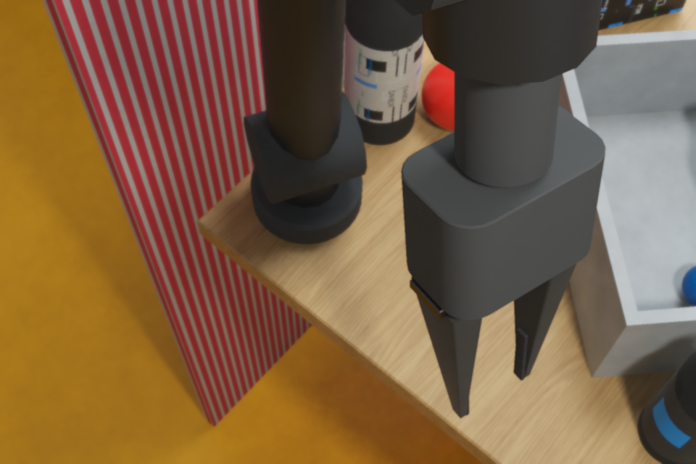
**So how far away from us is point x=273, y=309 in this picture? I need it in centimeters. Format: JSON**
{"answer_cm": 159.6}

**How far from the camera would you say point x=1, y=250 is? I need it in centimeters. Format: JSON**
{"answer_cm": 189.8}

**What's the depth to point x=39, y=113? I need it in centimeters. Format: JSON**
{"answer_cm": 206.6}

**Which is closer: point x=607, y=130, point x=607, y=312? Format: JSON**
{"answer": "point x=607, y=312"}

**How far from the camera would you say point x=461, y=435 is? I need it in centimeters. Format: JSON**
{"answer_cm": 83.1}

**Next, the distance between point x=607, y=312 and point x=607, y=130. I need it in centimeters. Format: JSON**
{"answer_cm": 26.5}

**Less than 52 cm from the camera: is that where point x=640, y=195 is? Format: JSON**
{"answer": false}

**Point x=640, y=195 to point x=1, y=250, how far? I need it in centimeters. Format: JSON**
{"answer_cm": 138.4}

